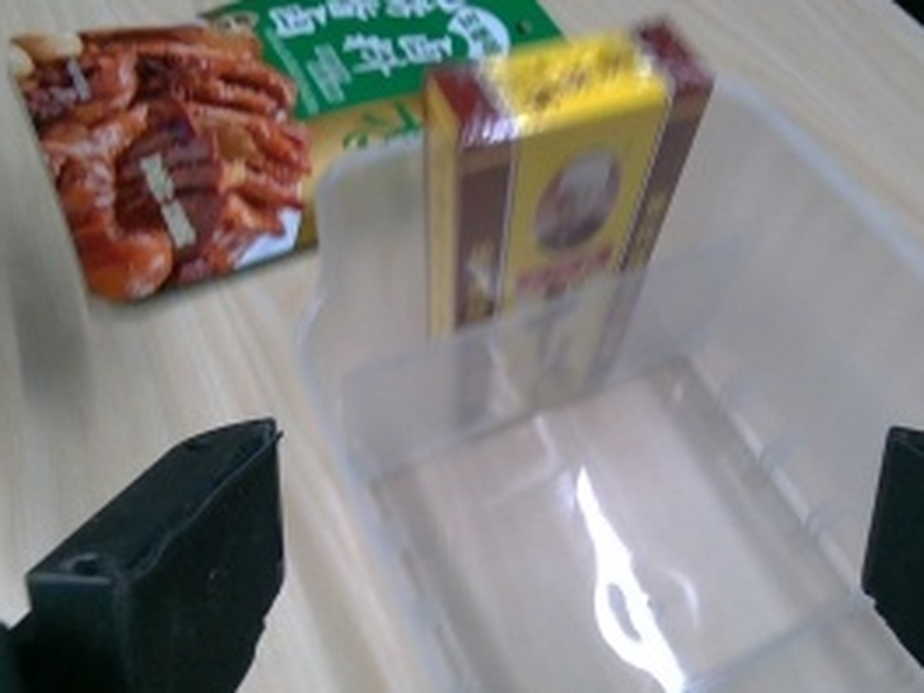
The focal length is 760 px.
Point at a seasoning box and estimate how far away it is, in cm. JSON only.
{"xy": [565, 120], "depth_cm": 15.2}
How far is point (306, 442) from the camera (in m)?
0.251
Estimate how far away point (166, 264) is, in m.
0.275
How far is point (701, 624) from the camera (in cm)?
22.8
